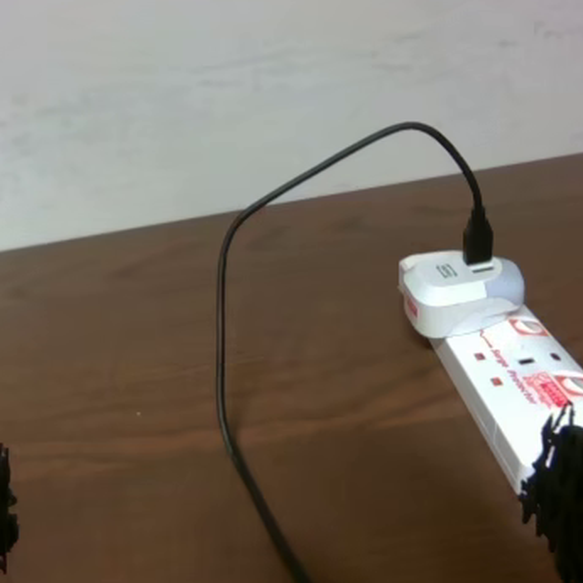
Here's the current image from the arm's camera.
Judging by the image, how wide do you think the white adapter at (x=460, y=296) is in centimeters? 7.6
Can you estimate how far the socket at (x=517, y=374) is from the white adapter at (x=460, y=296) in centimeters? 6.0
